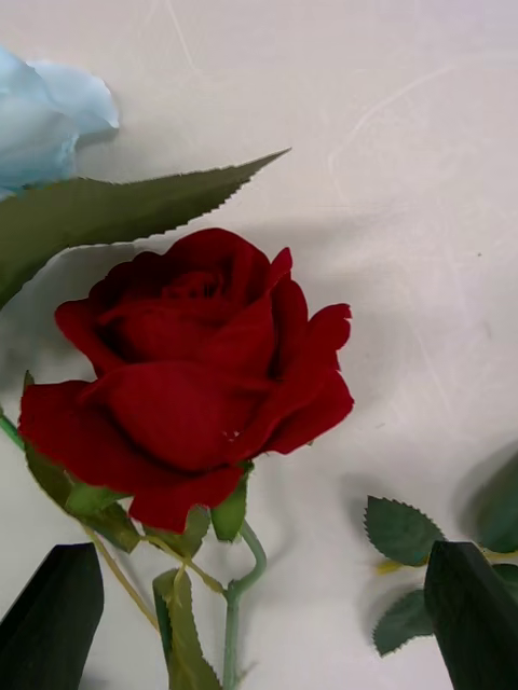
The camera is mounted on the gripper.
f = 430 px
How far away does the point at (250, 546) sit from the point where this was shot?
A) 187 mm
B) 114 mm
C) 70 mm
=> A) 187 mm
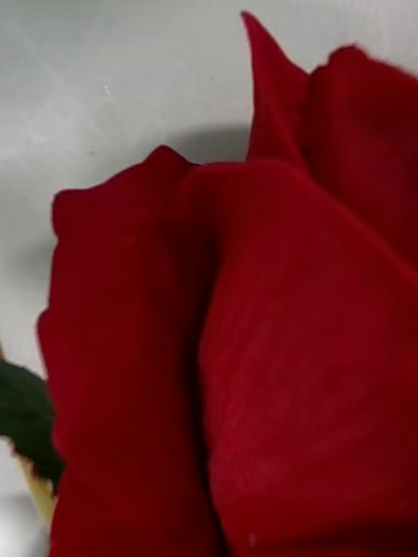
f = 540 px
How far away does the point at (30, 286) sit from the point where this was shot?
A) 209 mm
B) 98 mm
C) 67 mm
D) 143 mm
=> B) 98 mm
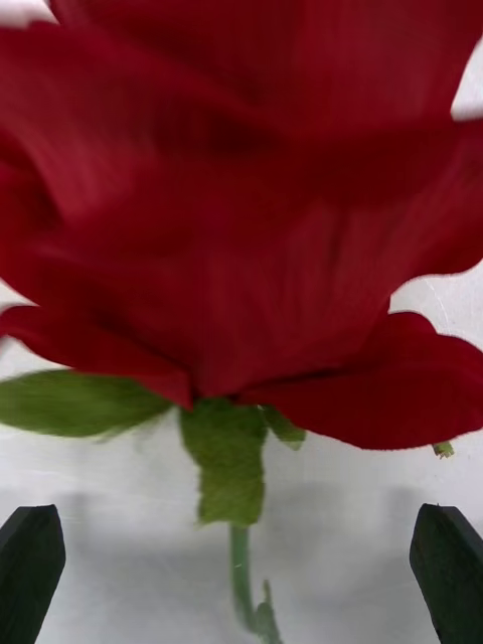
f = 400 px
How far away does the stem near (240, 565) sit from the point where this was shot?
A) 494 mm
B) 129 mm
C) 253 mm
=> B) 129 mm
